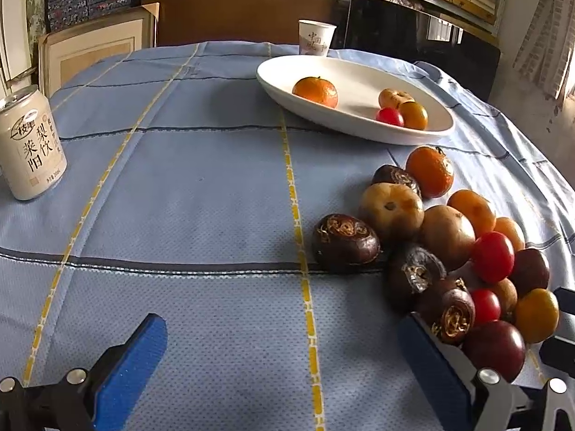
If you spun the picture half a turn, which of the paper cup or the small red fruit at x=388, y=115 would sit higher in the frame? the small red fruit
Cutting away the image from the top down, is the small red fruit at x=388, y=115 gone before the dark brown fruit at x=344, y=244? yes
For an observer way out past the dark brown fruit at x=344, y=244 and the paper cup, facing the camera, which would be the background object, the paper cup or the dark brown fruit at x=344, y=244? the dark brown fruit
